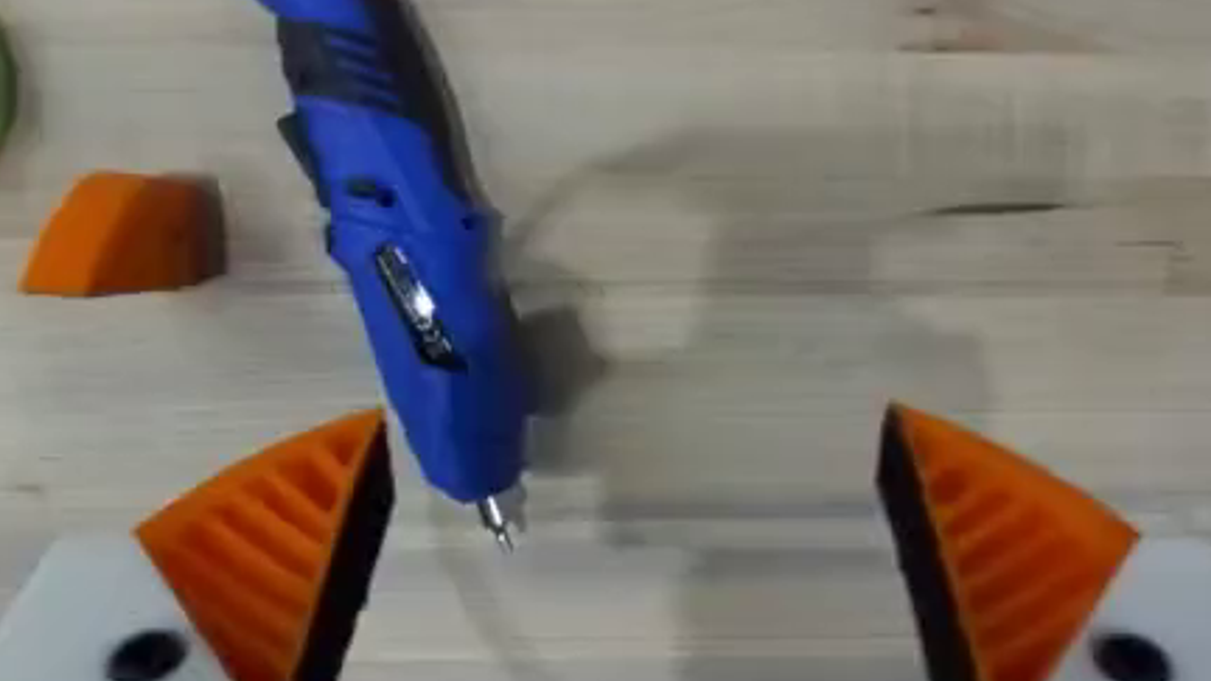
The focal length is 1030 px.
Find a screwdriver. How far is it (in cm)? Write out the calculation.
Position in the image: (393, 203)
Edge pixels: (335, 262), (487, 204)
Span in the image = √((487 - 335)² + (262 - 204)²) = 163 px
Physical span ≈ 5.7 cm
Distance from the camera = focal length · physical span / span in the image = 1030 · 5.7 / 163 = 36.0 cm
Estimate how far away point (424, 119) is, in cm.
35.2
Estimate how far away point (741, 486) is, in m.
0.404
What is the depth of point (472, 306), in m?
0.354
